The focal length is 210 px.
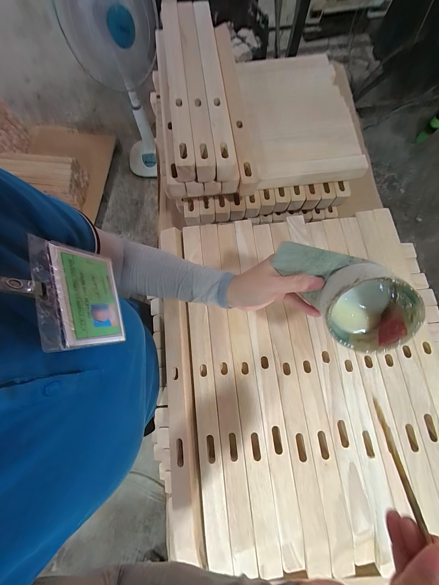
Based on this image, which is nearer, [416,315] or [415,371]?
[416,315]

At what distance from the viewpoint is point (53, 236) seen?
0.20 metres

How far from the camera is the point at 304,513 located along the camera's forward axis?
28.3 centimetres

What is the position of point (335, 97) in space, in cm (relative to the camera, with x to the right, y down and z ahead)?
(26.9, -45.0, 50.8)

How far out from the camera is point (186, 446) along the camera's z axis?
31.8 centimetres

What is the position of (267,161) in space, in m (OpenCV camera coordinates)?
(0.103, -0.277, 0.464)

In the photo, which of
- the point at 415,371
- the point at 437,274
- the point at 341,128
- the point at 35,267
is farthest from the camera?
the point at 437,274

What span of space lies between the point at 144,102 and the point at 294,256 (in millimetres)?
1554

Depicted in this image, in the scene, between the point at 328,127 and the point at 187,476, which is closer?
the point at 187,476

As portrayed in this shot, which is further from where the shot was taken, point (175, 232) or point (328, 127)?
point (328, 127)

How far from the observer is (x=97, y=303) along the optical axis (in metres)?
0.21

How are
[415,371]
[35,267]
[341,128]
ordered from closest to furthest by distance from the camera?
1. [35,267]
2. [415,371]
3. [341,128]

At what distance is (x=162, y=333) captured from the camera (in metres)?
0.41

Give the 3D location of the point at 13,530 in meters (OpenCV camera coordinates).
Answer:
(-0.134, 0.156, 0.134)

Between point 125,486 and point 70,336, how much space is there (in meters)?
1.39

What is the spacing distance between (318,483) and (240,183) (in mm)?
505

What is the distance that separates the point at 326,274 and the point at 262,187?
0.31m

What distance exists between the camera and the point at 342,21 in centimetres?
163.7

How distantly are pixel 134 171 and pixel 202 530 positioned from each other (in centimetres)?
189.6

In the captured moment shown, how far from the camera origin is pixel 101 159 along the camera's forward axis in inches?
61.69

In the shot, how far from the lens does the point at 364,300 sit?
238 millimetres

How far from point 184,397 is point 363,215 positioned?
47.3 cm

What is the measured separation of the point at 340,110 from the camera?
50.5 cm
